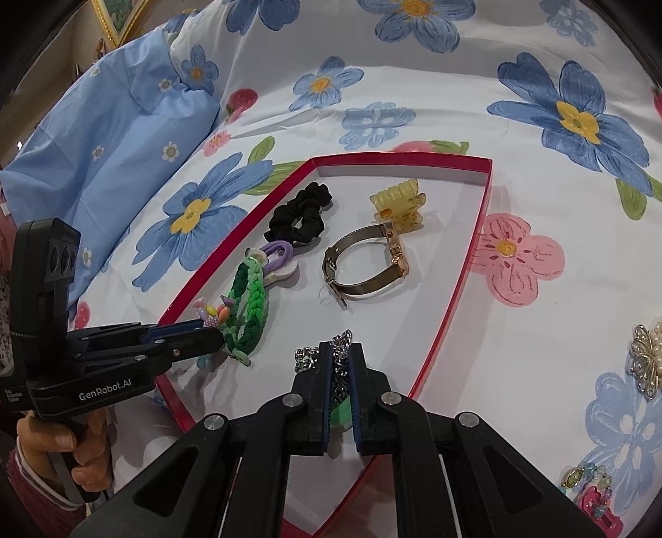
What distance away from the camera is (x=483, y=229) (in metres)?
0.165

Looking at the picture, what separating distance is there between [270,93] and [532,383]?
0.615 meters

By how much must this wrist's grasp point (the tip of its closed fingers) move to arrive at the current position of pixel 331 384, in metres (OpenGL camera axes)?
(-0.003, -0.002, 0.036)

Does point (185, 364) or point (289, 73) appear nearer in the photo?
point (185, 364)

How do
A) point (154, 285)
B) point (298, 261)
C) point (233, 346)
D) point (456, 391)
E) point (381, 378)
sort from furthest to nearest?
point (154, 285) → point (298, 261) → point (233, 346) → point (456, 391) → point (381, 378)

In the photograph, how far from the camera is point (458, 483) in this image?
0.160 feet

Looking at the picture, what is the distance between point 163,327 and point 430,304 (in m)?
0.189

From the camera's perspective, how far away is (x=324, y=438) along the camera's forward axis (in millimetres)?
65

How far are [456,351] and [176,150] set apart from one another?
65.8 cm

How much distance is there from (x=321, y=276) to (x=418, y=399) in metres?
0.113

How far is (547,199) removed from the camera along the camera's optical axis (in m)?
0.151

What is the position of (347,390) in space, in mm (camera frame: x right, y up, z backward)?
(5, -52, -117)

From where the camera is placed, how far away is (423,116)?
26.2cm

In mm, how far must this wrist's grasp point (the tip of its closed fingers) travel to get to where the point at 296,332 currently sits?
49

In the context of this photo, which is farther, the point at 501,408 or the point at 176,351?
the point at 176,351

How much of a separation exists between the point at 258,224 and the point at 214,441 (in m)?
0.233

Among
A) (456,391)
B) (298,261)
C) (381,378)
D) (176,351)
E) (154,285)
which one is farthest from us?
(154,285)

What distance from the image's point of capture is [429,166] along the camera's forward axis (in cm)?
21.2

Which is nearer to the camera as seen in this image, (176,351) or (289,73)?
(176,351)

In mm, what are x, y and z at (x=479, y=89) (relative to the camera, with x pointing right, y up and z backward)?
(208, 282, -243)

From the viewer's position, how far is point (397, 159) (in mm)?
227

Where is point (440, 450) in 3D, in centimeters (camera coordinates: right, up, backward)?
(3.3, -5.2, -6.3)

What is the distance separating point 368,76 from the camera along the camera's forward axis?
1.026 feet

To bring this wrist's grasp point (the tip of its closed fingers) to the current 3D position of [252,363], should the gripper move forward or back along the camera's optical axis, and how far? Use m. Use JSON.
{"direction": "forward", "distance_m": 0.035}

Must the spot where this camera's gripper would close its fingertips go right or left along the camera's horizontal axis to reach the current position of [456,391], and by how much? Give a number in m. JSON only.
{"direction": "right", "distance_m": 0.060}

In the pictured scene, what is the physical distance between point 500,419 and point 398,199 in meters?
0.157

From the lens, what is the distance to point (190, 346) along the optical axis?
145mm
